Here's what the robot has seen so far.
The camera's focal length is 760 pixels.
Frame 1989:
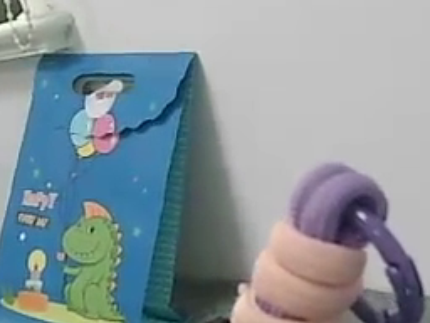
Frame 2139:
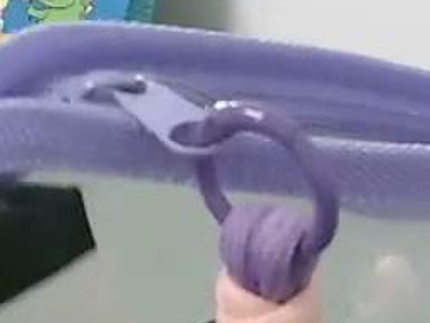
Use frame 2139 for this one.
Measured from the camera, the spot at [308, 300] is 5 inches away.
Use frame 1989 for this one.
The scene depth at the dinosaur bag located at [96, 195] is 27 inches.
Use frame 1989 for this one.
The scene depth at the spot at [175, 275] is 31 inches.
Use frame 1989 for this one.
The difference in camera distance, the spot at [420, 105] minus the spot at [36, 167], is -7 inches.
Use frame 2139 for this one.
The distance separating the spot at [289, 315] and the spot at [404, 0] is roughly 19 inches.
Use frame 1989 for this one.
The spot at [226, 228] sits 29 inches from the camera.
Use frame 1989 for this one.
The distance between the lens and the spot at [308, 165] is 25 inches.
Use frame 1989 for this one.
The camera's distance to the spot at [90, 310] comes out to 26 inches.
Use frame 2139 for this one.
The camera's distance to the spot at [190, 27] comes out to 28 inches.
